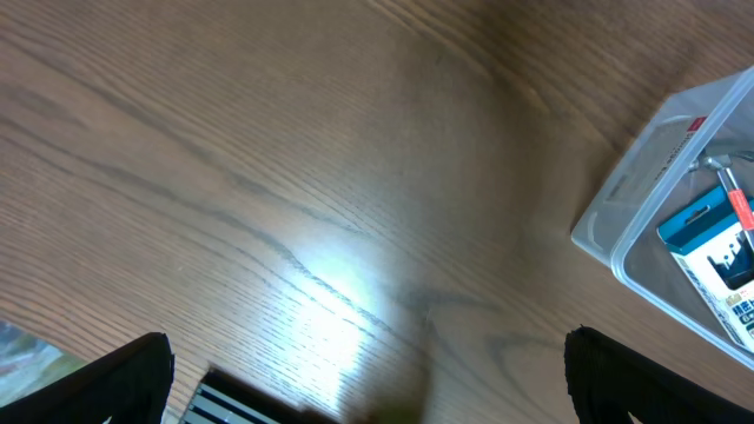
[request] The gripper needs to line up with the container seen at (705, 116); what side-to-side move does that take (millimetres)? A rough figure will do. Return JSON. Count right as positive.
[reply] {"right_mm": 230}
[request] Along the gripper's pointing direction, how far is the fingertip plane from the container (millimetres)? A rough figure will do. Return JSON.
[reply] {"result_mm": 200}
